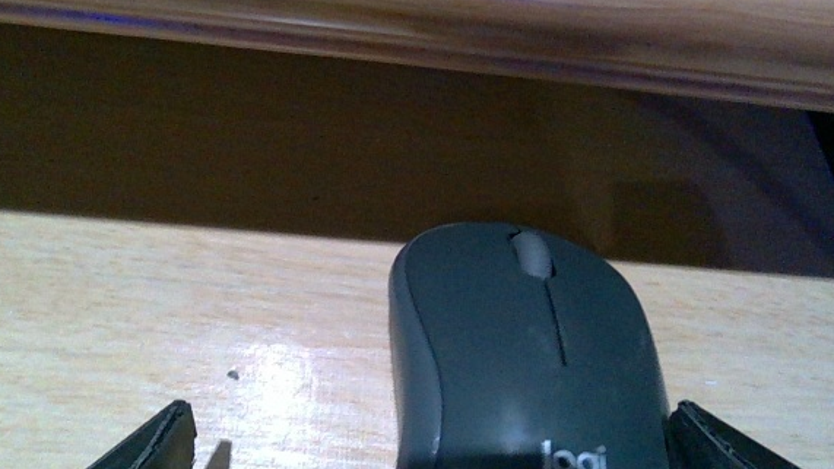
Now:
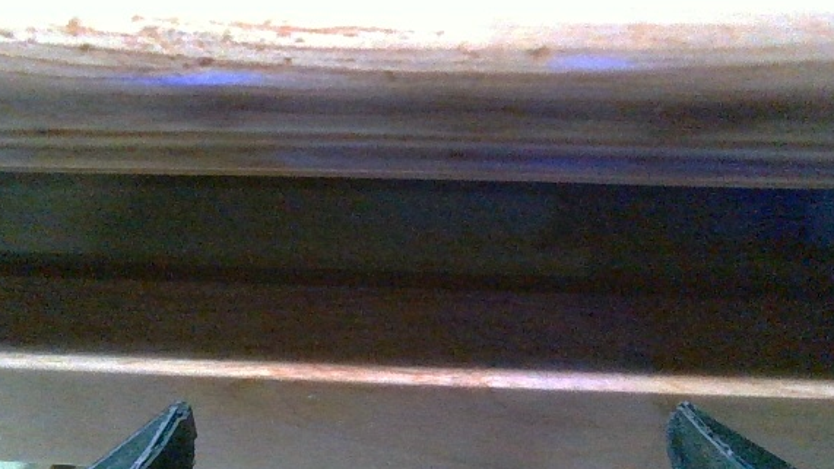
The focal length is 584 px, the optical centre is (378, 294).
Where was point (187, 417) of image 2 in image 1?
on the gripper
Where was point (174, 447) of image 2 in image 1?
on the gripper
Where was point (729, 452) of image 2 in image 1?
on the gripper
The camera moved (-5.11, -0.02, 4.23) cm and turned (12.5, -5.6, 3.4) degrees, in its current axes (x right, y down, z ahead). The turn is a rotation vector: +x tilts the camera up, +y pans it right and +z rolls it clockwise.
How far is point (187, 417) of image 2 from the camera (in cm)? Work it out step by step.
Same point in image 1: it moves with the camera, so can't triangulate
Estimated depth ≈ 9.7 cm
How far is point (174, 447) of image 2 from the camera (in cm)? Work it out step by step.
Same point in image 1: it moves with the camera, so can't triangulate
Estimated depth ≈ 9.1 cm
